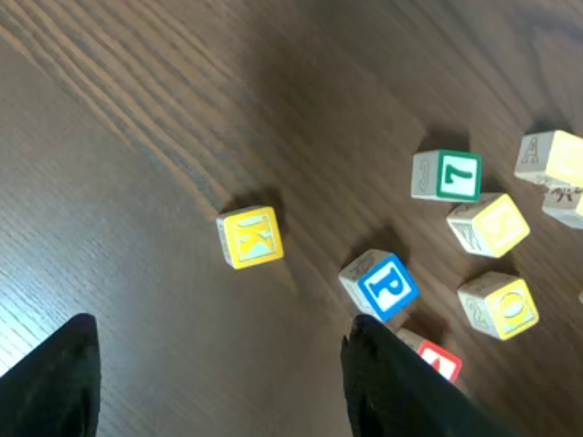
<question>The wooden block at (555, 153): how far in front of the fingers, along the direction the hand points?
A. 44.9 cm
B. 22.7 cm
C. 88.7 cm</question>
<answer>B. 22.7 cm</answer>
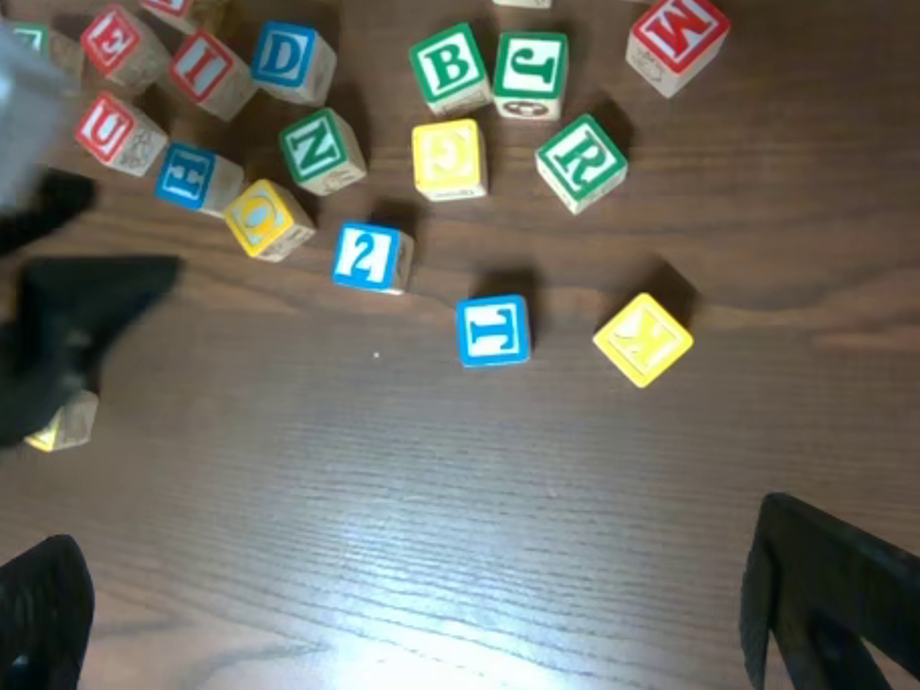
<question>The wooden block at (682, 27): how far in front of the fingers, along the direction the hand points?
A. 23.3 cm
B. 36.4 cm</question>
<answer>A. 23.3 cm</answer>
